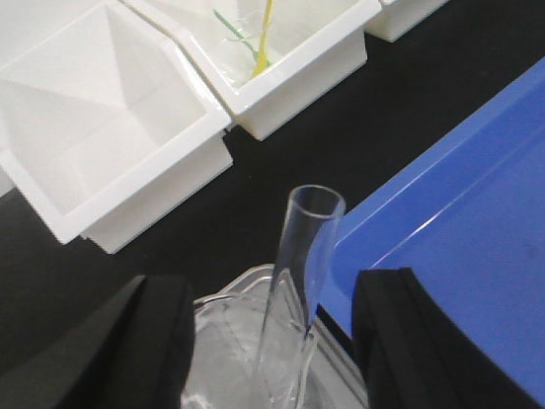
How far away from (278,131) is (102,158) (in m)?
0.202

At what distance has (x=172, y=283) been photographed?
111mm

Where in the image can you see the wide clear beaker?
(218, 364)

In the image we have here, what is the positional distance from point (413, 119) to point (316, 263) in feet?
0.857

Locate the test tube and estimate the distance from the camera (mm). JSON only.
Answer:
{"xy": [307, 254], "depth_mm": 161}

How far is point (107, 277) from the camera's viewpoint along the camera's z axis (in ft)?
1.323

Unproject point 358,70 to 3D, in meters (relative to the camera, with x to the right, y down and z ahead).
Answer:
(0.082, -0.127, 0.455)

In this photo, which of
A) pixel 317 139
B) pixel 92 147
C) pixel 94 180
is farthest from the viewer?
pixel 92 147

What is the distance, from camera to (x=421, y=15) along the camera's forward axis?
458 mm

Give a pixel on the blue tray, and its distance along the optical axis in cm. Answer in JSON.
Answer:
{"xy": [480, 245], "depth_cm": 29.5}

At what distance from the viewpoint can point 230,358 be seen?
0.308 meters

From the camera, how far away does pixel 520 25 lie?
0.413 m

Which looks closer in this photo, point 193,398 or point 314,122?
point 193,398

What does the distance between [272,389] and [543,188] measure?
0.217 m

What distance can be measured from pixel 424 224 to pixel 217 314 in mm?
148

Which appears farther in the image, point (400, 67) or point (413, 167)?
point (400, 67)

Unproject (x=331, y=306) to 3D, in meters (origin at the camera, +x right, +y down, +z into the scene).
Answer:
(0.033, 0.057, 0.273)

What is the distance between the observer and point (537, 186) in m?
0.306

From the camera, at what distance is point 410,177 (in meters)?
0.307

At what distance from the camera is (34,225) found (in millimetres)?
490
